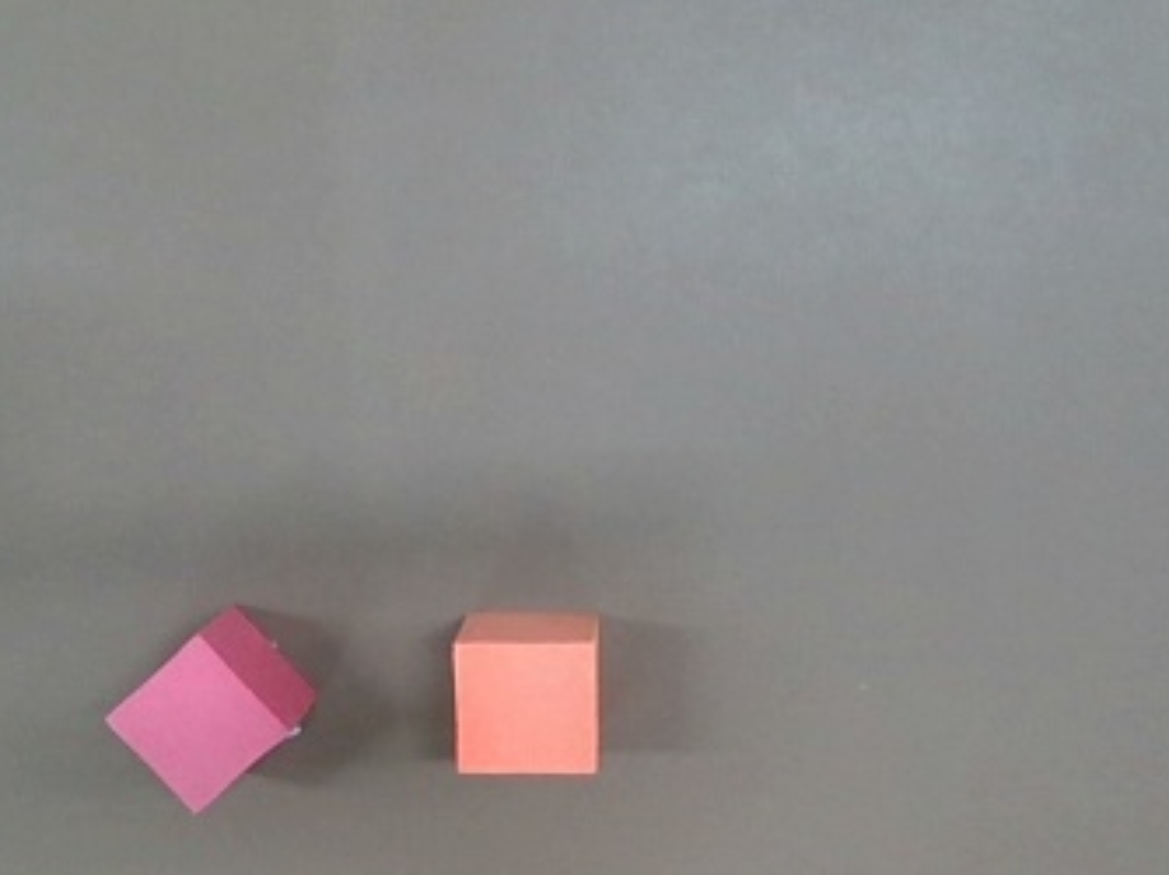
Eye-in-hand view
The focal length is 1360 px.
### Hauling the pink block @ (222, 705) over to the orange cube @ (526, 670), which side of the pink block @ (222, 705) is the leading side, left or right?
Right

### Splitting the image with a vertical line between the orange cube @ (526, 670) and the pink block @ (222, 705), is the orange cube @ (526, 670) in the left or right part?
Right

